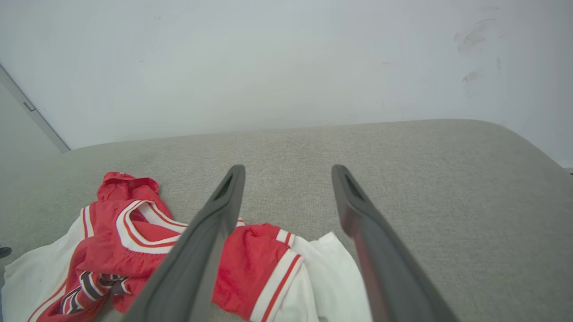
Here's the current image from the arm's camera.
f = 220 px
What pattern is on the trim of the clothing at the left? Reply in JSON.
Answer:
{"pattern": "stripes"}
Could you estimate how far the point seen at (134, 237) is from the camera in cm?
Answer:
22
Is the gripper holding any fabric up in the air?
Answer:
No, the fabric is lying on the surface.
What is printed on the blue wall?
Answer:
The wall is white, with only faint scuffs.
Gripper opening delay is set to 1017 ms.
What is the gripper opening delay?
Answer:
The gripper opening delay is 1017 ms.
